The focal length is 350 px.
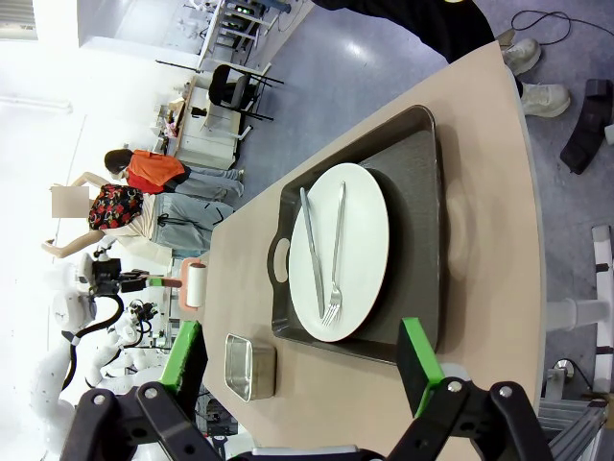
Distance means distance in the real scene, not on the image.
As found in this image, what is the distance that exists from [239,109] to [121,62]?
6.395 ft

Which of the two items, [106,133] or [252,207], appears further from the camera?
[106,133]

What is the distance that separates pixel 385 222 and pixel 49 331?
14.138 feet

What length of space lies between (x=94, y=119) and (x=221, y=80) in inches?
92.66

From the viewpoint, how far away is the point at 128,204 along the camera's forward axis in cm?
173.7

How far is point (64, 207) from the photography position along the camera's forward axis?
5.409ft

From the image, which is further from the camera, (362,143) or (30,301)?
(30,301)

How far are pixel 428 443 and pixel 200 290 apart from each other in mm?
819

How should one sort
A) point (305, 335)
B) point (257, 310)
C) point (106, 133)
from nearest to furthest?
point (305, 335) → point (257, 310) → point (106, 133)

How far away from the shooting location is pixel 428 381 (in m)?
0.100

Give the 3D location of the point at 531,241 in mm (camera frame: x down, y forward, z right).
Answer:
(5, 263, 197)

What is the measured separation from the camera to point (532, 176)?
0.271 metres

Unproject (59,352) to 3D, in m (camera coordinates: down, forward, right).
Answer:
(0.294, 0.684, -0.626)

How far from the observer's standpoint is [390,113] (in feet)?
1.527

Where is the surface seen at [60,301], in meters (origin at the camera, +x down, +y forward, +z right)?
(0.158, 0.687, -0.601)

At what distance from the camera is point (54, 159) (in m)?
3.691

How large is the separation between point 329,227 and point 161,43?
4854mm

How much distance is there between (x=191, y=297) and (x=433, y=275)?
64.0 cm

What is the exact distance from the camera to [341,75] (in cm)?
235.0

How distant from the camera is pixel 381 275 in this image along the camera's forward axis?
39.9 cm

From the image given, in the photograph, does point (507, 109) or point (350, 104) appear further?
point (350, 104)

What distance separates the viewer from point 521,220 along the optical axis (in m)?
0.275

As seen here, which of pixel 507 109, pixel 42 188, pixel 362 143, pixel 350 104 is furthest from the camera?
pixel 42 188
